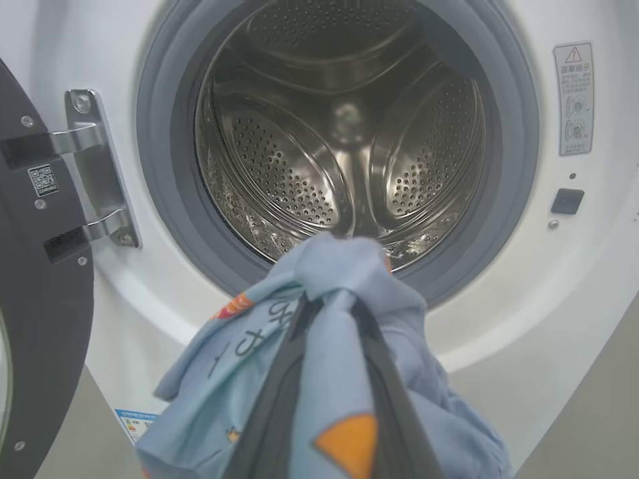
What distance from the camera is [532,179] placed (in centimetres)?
24.6

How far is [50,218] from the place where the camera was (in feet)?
0.752

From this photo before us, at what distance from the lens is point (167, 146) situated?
10.25 inches

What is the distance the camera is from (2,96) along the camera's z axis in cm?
19.1

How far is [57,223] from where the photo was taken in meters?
0.234

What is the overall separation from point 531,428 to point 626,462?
0.887ft

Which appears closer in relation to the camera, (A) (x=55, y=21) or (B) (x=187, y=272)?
(A) (x=55, y=21)

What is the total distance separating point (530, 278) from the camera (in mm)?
289

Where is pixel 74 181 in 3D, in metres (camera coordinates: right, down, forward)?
(-0.182, -0.043, 0.249)

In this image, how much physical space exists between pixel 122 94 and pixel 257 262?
20.4 centimetres

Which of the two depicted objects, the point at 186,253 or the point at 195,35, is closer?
the point at 195,35

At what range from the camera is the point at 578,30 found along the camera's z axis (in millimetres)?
190

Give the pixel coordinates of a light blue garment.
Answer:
[343,286]

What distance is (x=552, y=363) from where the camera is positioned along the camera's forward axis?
319mm

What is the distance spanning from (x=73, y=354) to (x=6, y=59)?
22.4 centimetres

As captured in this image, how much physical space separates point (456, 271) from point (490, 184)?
0.276ft

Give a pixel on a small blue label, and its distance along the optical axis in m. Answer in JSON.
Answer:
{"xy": [133, 418], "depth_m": 0.433}

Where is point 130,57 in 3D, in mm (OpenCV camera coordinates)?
(-132, -127, 227)

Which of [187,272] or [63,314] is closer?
[63,314]
